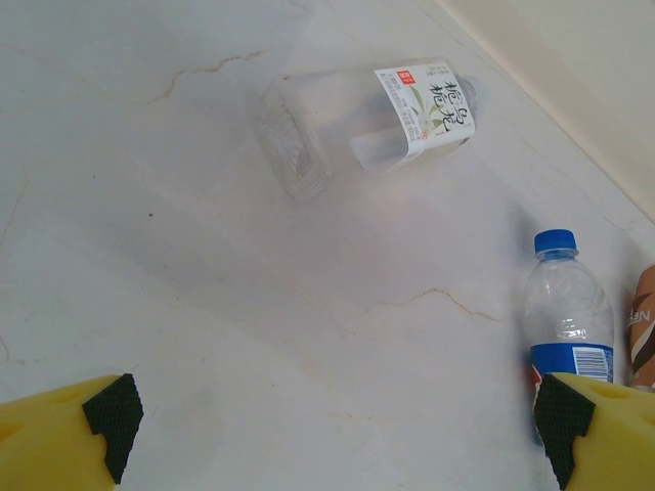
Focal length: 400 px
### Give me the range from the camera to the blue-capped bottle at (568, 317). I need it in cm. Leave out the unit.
28.7

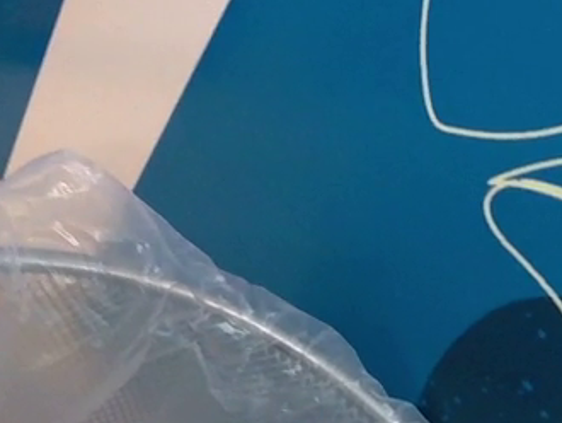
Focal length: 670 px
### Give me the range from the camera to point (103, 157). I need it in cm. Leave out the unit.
33.5

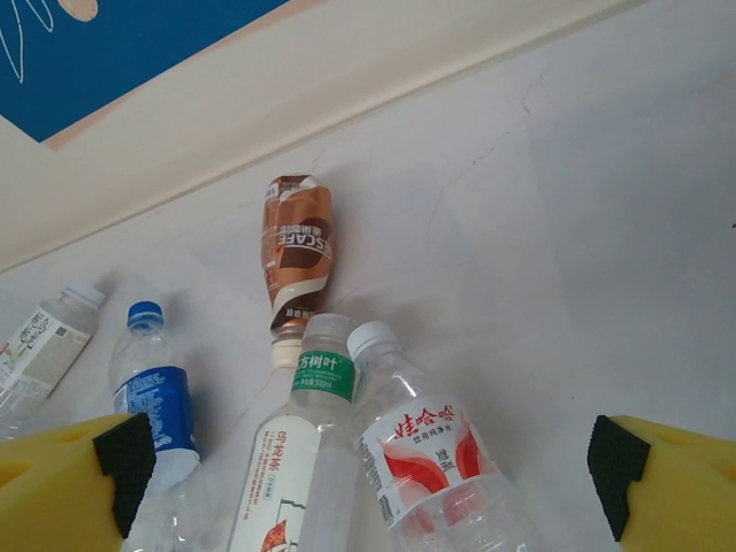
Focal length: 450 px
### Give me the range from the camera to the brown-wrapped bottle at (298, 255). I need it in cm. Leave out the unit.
35.2

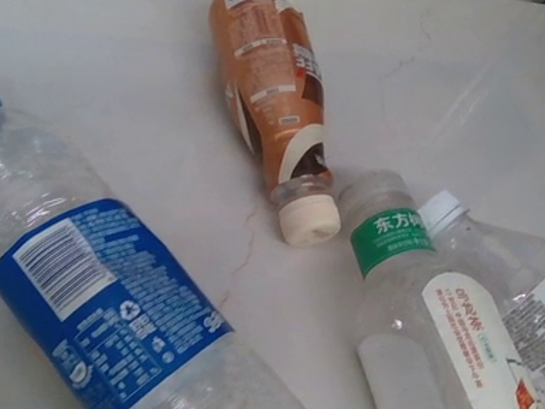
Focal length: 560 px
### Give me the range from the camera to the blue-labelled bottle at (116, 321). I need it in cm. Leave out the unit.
19.6

